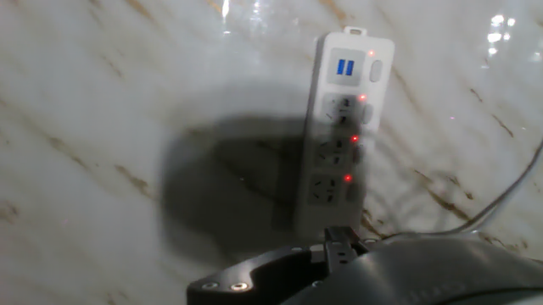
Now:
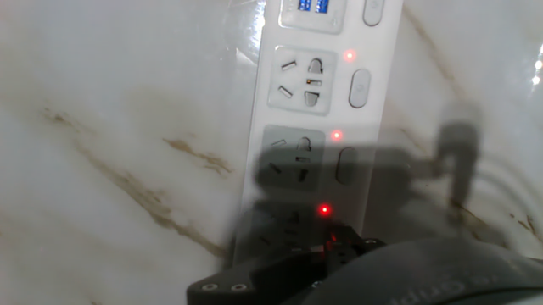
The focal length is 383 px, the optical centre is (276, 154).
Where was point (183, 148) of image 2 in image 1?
[265, 145]
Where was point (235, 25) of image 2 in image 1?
[296, 76]
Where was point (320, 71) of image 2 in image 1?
[346, 105]
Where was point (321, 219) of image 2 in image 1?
[346, 183]
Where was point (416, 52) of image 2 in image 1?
[396, 89]
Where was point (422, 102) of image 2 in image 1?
[398, 117]
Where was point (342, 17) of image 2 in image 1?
[359, 77]
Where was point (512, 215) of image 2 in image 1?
[446, 178]
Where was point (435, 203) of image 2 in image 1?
[405, 172]
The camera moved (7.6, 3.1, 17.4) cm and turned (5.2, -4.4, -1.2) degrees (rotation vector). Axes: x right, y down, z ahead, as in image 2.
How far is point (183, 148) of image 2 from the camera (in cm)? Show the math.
Same point in image 1: (265, 145)
Lens distortion: small
With the camera's turn undone = (265, 145) rotated by (-5.2, 4.4, 1.2) degrees = (294, 180)
Parallax in x = 294 - 183 = 111 px
Pixels from centre = 294 - 276 = 18 px
Depth = (focal length × move right - pixels from centre × move ahead) / parallax = (383 × 7.6 - 18 × 17.4) / 111 = (2910.8 - 313.2) / 111 = 2597.6 / 111 = 23.4 cm
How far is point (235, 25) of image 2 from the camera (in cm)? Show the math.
Same point in image 1: (296, 76)
Lens distortion: small
With the camera's turn undone = (296, 76) rotated by (-5.2, 4.4, 1.2) degrees = (326, 112)
Parallax in x = 326 - 235 = 91 px
Pixels from centre = 326 - 276 = 50 px
Depth = (focal length × move right - pixels from centre × move ahead) / parallax = (383 × 7.6 - 50 × 17.4) / 91 = (2910.8 - 870) / 91 = 2040.8 / 91 = 22.4 cm
